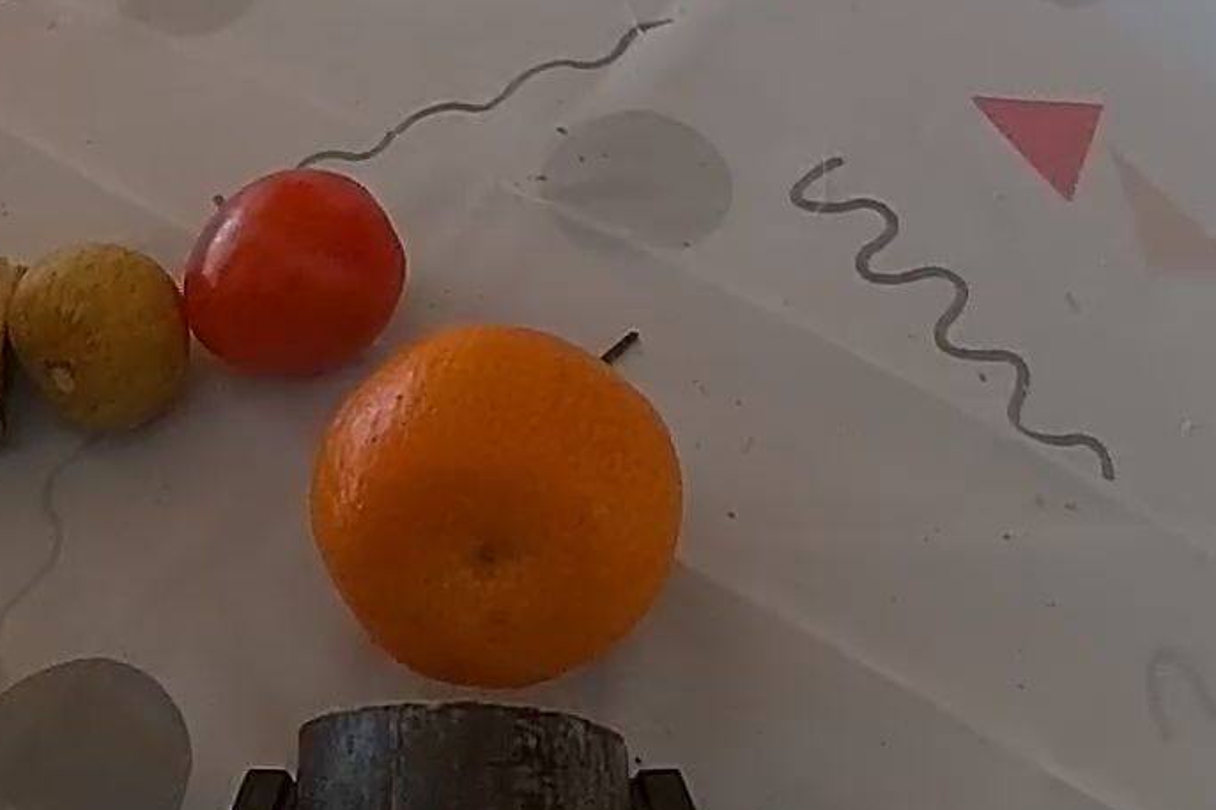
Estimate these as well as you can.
If the image is revealed gradually from the bottom up, which of the small red tomato-like fruit at (301, 262) or the orange at (498, 485) appears last? Answer: The small red tomato-like fruit.
If the items were numbered upward starting from the bottom of the picture, which of the small red tomato-like fruit at (301, 262) or the orange at (498, 485) gets the larger number? Answer: The small red tomato-like fruit.
A tool is carried from the small red tomato-like fruit at (301, 262) straight over to the orange at (498, 485). Does it head right or left in the picture? Answer: Right.
Rotate the picture so its right edge becomes the top. Is the small red tomato-like fruit at (301, 262) now below or above the orange at (498, 485)? Answer: Below.
